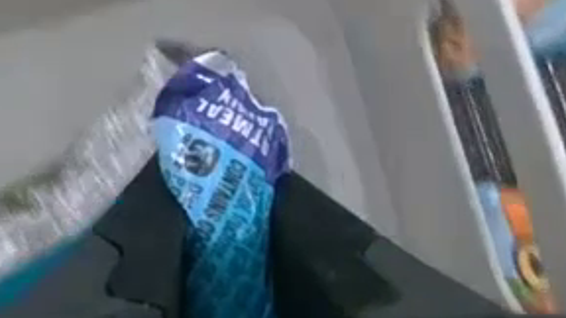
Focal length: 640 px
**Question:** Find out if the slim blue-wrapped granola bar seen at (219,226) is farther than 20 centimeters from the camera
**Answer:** No

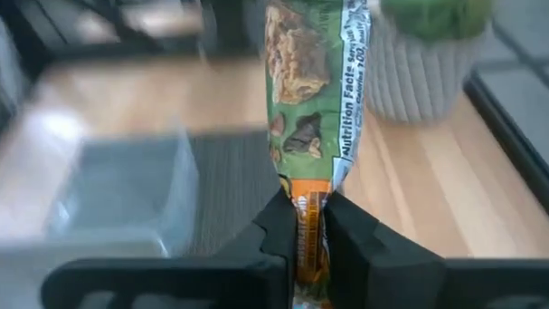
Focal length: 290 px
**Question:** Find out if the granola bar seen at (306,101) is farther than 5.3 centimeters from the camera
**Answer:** Yes

